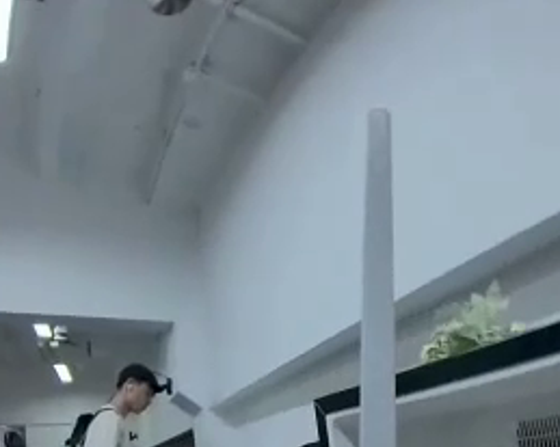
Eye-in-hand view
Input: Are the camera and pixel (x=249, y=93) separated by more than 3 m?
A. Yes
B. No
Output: B
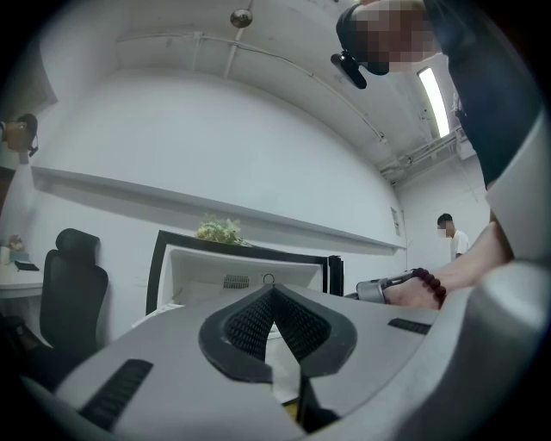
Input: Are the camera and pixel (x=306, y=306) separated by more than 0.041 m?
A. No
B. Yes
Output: B
